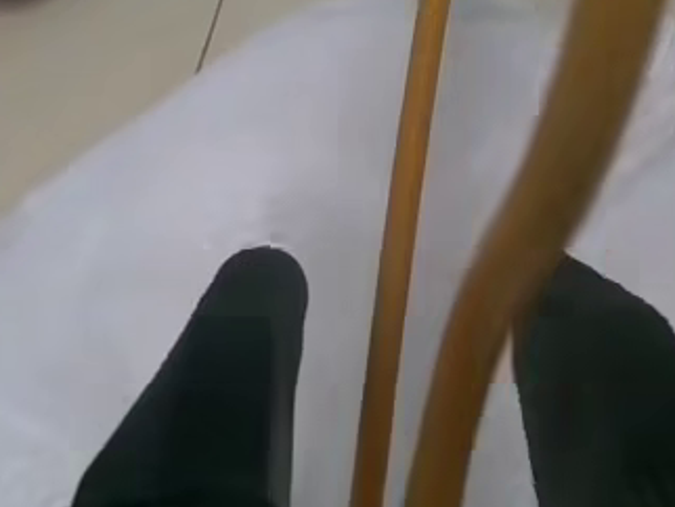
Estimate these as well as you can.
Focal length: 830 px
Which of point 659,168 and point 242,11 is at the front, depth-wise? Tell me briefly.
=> Of point 659,168 and point 242,11, the camera is closer to point 659,168.
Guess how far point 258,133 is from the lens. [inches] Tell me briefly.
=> The camera is separated from point 258,133 by 11.1 inches.
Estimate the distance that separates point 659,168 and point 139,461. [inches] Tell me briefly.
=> A straight line from point 659,168 to point 139,461 would be 8.4 inches long.
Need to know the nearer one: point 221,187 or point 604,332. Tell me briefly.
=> In the depth comparison of point 221,187 and point 604,332, the closer one is point 604,332.
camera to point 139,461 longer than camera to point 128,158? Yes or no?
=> no
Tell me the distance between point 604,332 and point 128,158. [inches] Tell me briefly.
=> Going straight from point 604,332 to point 128,158 covers 9.5 inches.
